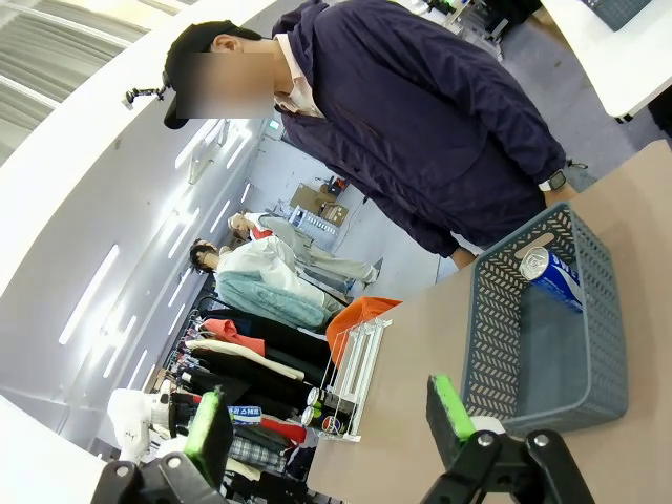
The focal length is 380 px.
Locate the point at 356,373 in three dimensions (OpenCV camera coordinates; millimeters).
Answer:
(60, 348, 1127)

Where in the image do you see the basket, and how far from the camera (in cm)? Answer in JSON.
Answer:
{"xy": [504, 345], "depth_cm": 55.0}

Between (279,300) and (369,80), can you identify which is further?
(279,300)

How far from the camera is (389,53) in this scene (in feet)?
1.797

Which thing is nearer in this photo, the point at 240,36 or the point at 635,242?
the point at 635,242

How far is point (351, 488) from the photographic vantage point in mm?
831

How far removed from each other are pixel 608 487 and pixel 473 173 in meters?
0.551

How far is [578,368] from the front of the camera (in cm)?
45.0

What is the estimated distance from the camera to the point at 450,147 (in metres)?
0.626

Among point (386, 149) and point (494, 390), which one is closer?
point (494, 390)

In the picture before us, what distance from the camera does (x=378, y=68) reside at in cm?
57.0

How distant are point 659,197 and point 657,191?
1.2 centimetres

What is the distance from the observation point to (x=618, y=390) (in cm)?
34.6

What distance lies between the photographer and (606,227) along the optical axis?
1.640 ft

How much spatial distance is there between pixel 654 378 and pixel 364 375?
81.6 centimetres

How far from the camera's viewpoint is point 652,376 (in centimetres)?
33.1

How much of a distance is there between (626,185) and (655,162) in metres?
0.068

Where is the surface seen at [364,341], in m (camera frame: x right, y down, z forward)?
(0.089, 0.260, 1.179)
